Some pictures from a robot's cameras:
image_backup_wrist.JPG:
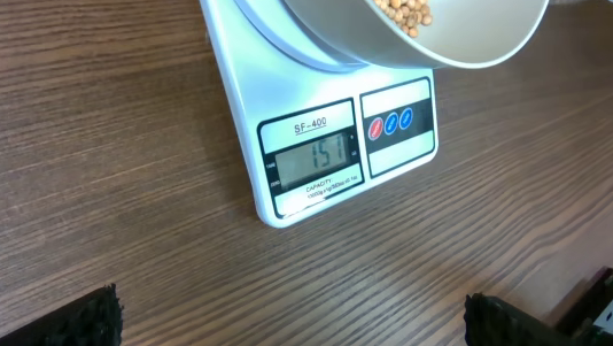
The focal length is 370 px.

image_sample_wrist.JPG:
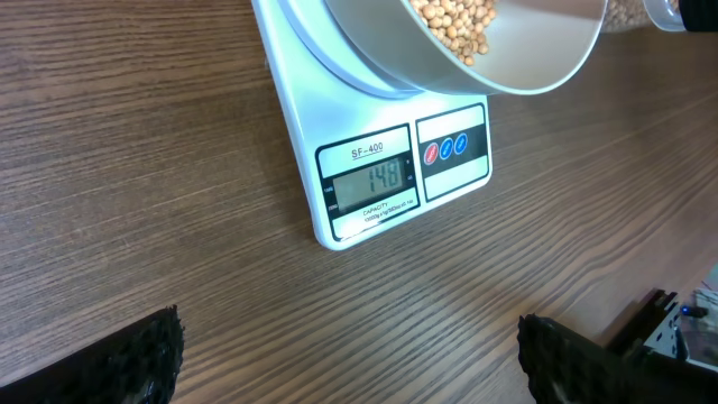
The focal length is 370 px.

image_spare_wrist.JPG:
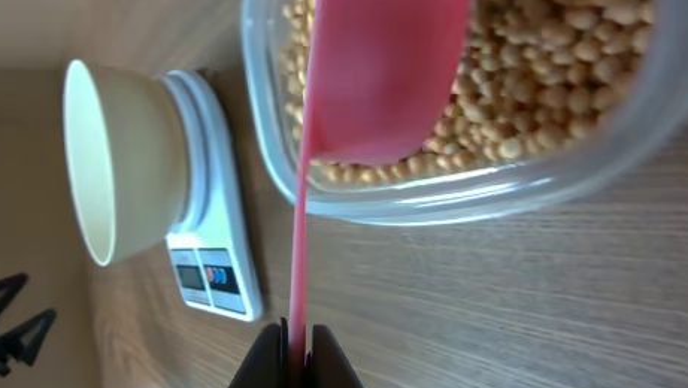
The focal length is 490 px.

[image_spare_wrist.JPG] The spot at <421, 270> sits 25.1 cm from the camera.
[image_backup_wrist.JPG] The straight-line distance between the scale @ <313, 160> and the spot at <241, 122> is 4.8 cm.
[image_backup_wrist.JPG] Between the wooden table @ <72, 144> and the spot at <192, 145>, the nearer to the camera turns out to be the wooden table @ <72, 144>.
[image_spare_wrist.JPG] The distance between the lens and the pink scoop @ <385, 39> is 10.7 cm.
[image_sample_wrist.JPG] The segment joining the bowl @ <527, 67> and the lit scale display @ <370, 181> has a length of 10.3 cm.
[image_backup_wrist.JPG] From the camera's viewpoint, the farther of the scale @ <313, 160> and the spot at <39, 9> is the scale @ <313, 160>.
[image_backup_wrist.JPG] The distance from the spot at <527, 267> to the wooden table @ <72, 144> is 41.2 cm.
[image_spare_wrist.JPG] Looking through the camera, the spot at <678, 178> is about 16.0 cm away.
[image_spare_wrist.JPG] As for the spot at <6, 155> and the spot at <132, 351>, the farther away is the spot at <6, 155>.
